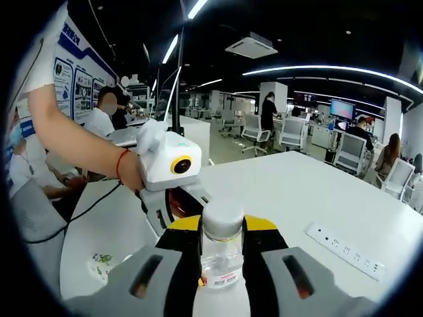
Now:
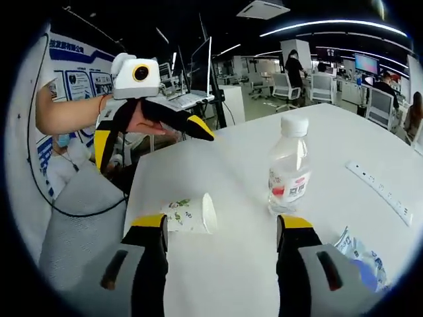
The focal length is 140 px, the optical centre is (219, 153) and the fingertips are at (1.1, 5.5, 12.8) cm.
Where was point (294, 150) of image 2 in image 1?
[221, 253]
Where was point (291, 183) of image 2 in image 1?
[216, 278]
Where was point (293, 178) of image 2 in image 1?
[219, 275]
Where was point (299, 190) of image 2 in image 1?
[229, 280]
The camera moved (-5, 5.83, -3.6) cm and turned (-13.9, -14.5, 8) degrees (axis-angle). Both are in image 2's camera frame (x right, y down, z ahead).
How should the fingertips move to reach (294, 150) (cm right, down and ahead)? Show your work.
Match in image 1: (221, 253)
Lens distortion: too large to triangulate
Depth by eye ≈ 14.3 cm
Right of the camera ≈ 8.6 cm
Down from the camera ≈ -0.3 cm
From the fingertips = (right, down, depth) − fingertips = (8.6, -0.3, 14.3) − (1.1, 5.5, 12.8) = (7.5, -5.8, 1.5) cm
If I closed now, would that point be between the fingertips? no
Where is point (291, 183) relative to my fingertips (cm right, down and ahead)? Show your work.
Match in image 1: (216, 278)
Lens distortion: too large to triangulate
Depth by eye ≈ 15.4 cm
Right of the camera ≈ 8.9 cm
Down from the camera ≈ 3.7 cm
From the fingertips = (right, down, depth) − fingertips = (8.9, 3.7, 15.4) − (1.1, 5.5, 12.8) = (7.8, -1.8, 2.6) cm
If I closed now, would that point be between the fingertips? no
